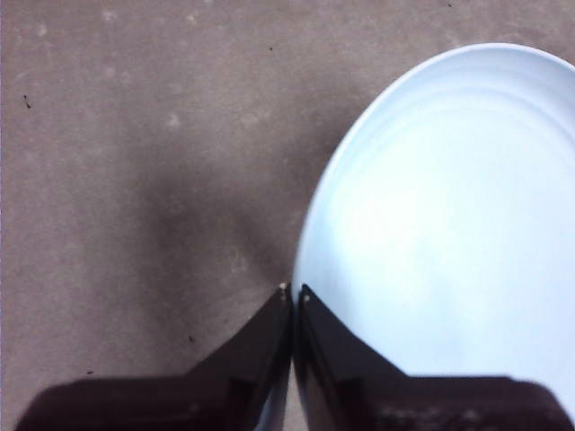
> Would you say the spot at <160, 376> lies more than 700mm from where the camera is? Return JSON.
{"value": false}
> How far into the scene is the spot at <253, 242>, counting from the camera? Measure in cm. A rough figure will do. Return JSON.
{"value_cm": 35}
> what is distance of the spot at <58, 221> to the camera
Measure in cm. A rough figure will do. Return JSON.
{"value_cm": 34}
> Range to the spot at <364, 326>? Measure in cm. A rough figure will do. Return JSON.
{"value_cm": 16}
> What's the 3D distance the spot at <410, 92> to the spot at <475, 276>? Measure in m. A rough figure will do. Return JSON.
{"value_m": 0.08}
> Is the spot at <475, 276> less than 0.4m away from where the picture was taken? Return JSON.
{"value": true}
